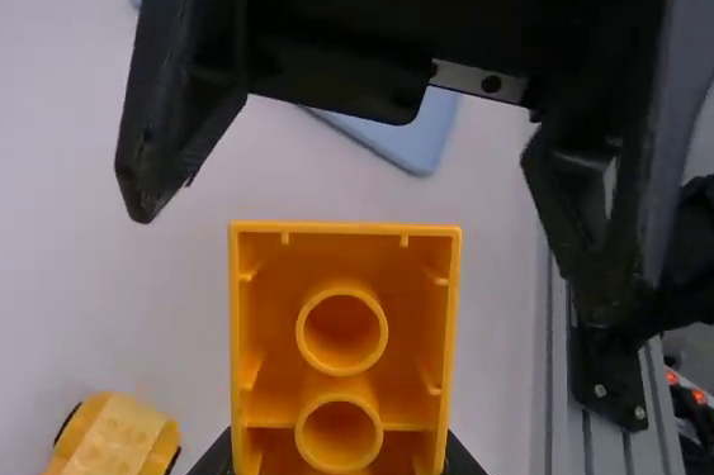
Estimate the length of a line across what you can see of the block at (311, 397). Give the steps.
Real size ~ 3.4 cm
Opposite edges: (232, 397), (449, 397)
Size in the image = 449 - 232 = 217 px
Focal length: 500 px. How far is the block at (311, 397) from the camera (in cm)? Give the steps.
Depth = focal length * real size / size in the image = 500 * 3.4 / 217 = 7.8 cm
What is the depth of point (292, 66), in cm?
13.7
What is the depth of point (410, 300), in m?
0.08
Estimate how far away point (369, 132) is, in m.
0.53
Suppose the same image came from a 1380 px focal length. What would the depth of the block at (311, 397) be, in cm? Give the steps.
Depth = focal length * real size / size in the image = 1380 * 3.4 / 217 = 21.6 cm
